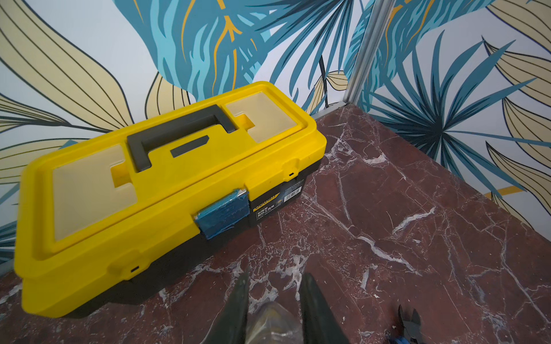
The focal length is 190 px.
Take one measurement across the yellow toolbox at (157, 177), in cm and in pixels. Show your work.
True size ≈ 20.9 cm
Edges: (139, 122), (189, 268)
Apparent size = √((189 − 139)² + (268 − 122)²) = 154 px
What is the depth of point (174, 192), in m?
0.208
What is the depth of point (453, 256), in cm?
35.9
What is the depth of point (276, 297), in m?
0.308
